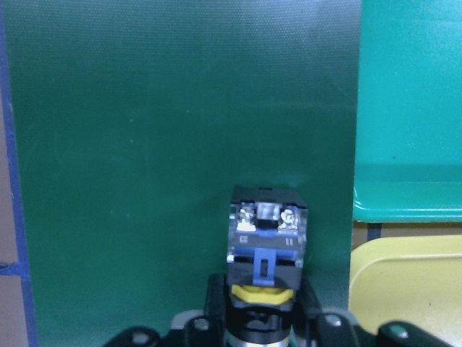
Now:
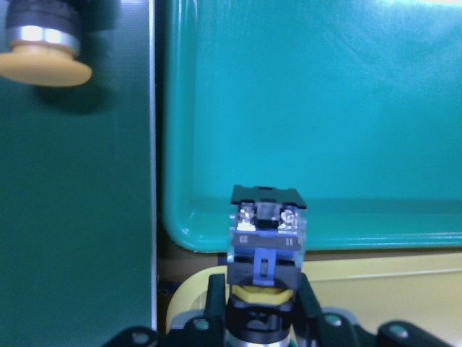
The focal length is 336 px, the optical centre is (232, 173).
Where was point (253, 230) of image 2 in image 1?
moved
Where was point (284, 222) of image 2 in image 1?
moved
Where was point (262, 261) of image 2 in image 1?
moved
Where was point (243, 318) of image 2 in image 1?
moved
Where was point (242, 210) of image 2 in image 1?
moved
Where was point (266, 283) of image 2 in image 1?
moved
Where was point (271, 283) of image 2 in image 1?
moved
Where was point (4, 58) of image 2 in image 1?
out of view
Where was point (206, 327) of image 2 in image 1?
on the gripper
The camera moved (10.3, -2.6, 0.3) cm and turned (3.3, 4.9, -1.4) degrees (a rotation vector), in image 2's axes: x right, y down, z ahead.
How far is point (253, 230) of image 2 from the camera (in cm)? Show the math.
Match in image 1: it moved, so can't triangulate
Estimated depth ≈ 13.0 cm
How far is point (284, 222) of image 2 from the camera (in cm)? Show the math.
Match in image 1: it moved, so can't triangulate
Estimated depth ≈ 13.1 cm
